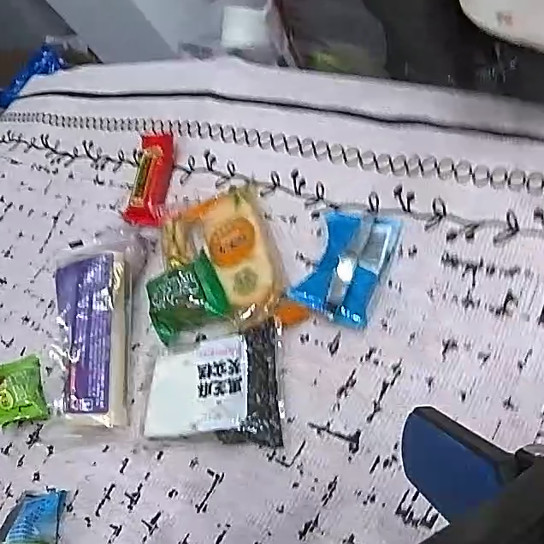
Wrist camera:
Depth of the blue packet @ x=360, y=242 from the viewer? It's roughly 33.0 cm from the lens.
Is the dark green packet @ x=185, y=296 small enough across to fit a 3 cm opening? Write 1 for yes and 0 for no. 0
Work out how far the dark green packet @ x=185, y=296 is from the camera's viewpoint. It's about 35.5 cm away.
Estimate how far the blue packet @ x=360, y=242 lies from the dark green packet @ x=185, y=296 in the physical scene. They're about 10.0 cm apart.
